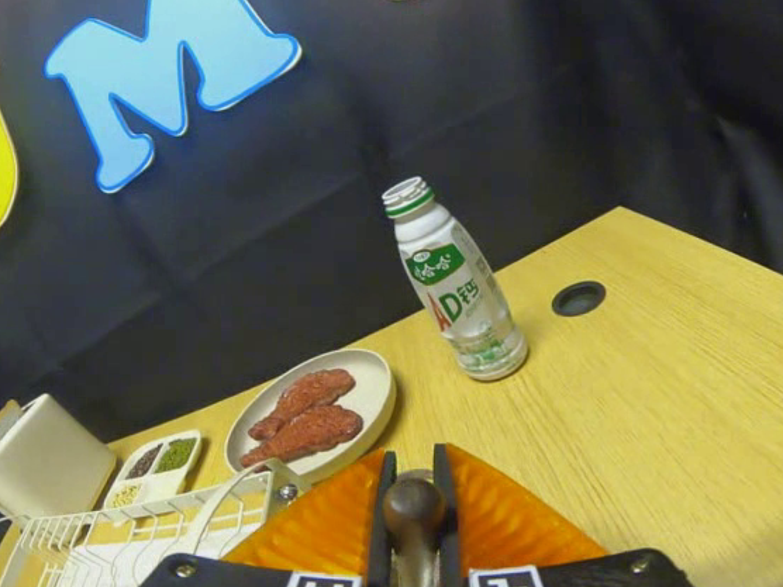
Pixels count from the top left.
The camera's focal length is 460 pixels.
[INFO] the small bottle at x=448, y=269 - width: 5.7 cm
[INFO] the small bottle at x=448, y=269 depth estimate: 32.7 cm
